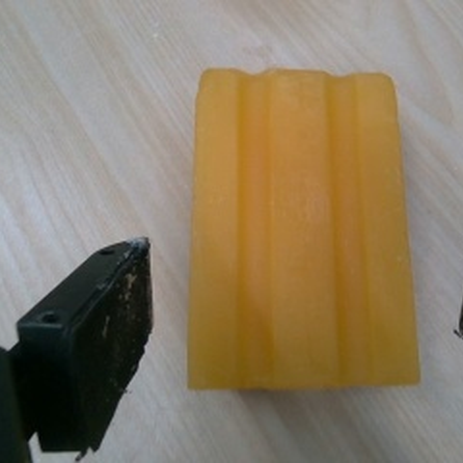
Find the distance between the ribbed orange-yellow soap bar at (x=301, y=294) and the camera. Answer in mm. approximately 129 millimetres
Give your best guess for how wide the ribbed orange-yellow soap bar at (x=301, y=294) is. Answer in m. approximately 0.068 metres
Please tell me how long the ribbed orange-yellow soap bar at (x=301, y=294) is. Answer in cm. approximately 10.2 centimetres
